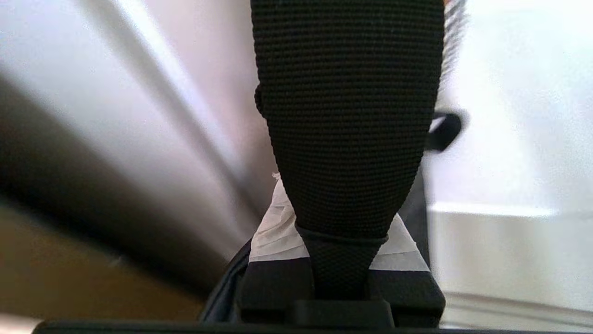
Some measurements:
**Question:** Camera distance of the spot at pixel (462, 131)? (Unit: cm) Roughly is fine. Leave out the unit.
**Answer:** 40

